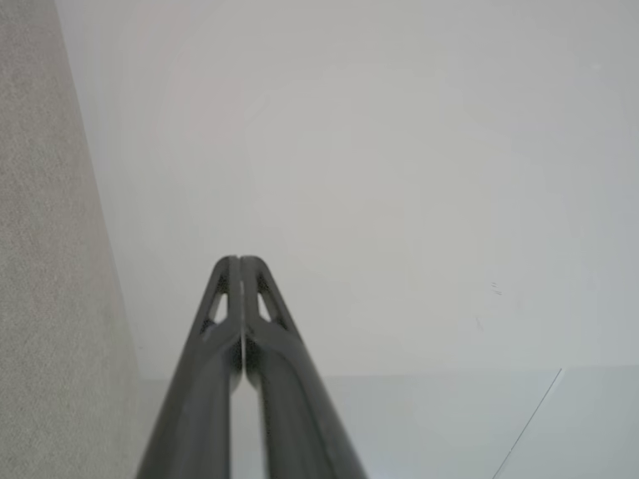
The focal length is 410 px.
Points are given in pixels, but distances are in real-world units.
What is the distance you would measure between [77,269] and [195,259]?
368mm

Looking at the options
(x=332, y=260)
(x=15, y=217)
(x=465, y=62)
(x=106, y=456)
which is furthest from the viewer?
(x=332, y=260)

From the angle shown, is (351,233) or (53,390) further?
(351,233)

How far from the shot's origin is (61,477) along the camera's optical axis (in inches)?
11.49

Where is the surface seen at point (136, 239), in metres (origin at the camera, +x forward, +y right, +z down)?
(0.650, -0.302, 0.000)

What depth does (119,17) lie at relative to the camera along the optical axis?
1.490 ft

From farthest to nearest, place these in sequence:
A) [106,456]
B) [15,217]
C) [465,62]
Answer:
[465,62]
[106,456]
[15,217]

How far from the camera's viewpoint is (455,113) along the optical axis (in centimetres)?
59.9

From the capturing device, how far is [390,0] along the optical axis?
0.50 m

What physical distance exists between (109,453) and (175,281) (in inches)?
13.71

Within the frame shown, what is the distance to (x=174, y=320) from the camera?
0.77 meters

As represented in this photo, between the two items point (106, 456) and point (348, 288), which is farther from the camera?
point (348, 288)

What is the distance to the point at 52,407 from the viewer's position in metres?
0.28

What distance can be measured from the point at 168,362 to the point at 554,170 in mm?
760

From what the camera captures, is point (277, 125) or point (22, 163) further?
point (277, 125)

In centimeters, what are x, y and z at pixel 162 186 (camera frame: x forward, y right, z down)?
(60.1, -23.9, -8.2)

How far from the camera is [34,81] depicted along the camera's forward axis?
0.827 feet

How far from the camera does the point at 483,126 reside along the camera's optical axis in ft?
2.00

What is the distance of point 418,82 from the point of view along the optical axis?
1.860 feet

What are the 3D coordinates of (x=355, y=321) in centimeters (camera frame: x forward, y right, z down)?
(81.1, 6.4, 15.1)

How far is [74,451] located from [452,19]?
612mm

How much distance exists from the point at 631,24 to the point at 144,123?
636 millimetres

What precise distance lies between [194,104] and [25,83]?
0.31m
